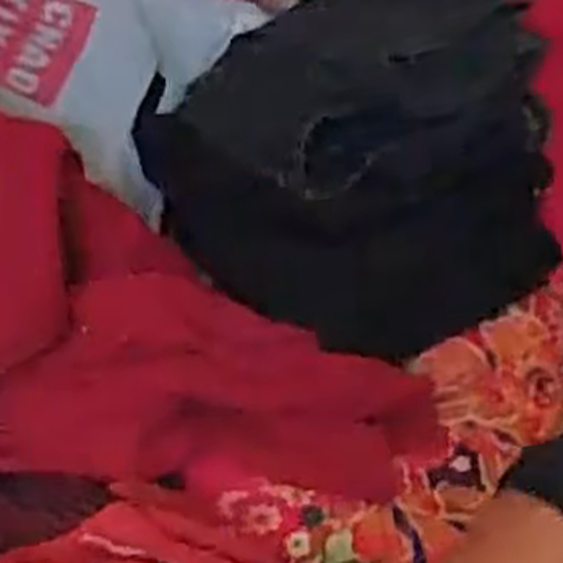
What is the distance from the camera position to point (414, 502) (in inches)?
31.45

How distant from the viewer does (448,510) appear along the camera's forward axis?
79.4cm

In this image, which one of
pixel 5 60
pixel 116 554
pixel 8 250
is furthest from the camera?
pixel 5 60

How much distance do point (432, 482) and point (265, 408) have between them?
129 mm

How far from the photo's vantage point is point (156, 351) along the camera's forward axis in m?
0.796

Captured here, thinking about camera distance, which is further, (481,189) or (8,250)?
(481,189)

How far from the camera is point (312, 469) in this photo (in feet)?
2.638

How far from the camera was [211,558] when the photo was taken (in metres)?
0.723

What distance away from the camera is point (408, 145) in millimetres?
863

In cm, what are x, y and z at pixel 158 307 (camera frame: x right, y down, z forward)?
(-8.5, 1.8, 80.5)

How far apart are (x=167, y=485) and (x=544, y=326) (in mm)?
324

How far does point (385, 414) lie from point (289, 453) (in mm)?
73

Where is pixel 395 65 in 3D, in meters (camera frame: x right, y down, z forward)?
(0.077, -0.144, 0.827)

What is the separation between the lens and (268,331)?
2.670 ft

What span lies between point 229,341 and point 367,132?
0.177 metres

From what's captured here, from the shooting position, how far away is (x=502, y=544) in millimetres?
373

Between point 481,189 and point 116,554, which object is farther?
point 481,189

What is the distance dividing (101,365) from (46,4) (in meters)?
0.312

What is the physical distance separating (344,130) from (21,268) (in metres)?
0.243

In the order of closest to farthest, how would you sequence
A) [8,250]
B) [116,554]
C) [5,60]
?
1. [116,554]
2. [8,250]
3. [5,60]

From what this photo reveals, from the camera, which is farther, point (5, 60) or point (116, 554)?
point (5, 60)

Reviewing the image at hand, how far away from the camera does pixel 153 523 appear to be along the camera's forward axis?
2.382 ft

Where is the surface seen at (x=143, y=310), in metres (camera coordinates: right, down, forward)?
(-0.094, 0.020, 0.801)
